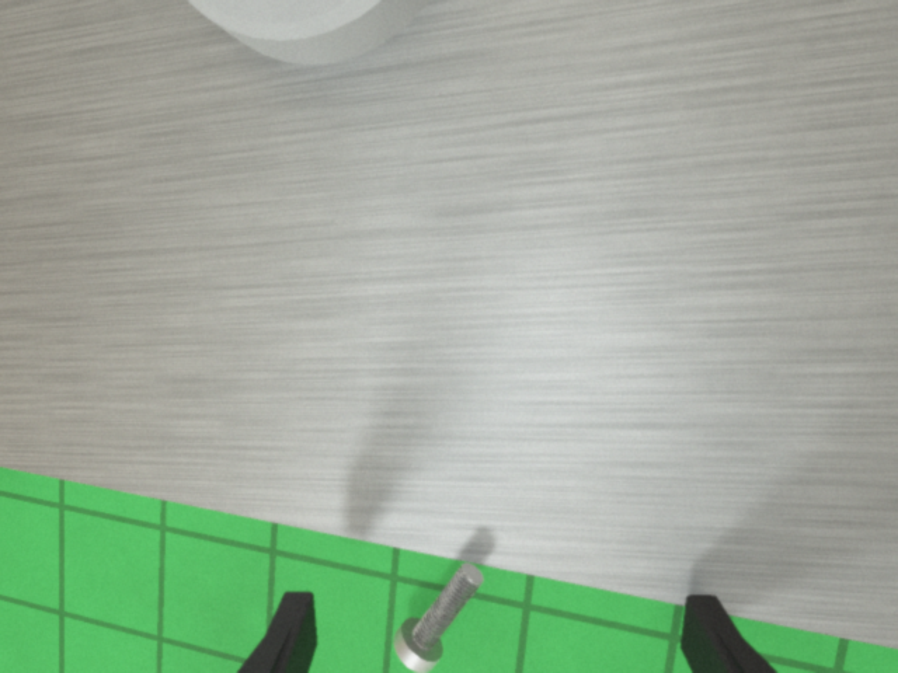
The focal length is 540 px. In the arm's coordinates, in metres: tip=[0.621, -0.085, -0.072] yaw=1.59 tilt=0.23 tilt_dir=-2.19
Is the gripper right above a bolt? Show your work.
Bolt: at (427, 631)
Spot straight below the gripper: (503, 590)
Gap right in the picture ~ -0.021 m
Gap up in the picture ~ -0.009 m
Picture right, in the arm's axes = (cos(yaw), sin(yaw)) = (cos(1.59), sin(1.59)) = (-0.019, 1.000)
Picture up, in the arm's axes = (-sin(yaw), cos(yaw)) = (-1.000, -0.019)
Move = gap right * picture right + gap up * picture up = -0.021 * (-0.019, 1.000) + (-0.009) * (-1.000, -0.019) = (0.009, -0.021) m
Goal = tip + move = (0.621, -0.085) + (0.009, -0.021) = (0.630, -0.106) m
Length of the move = sqrt(0.009**2 + (-0.021)**2) = 0.023 m
Lined up (within 0.02 m)? 0.023 >= 0.02, so no
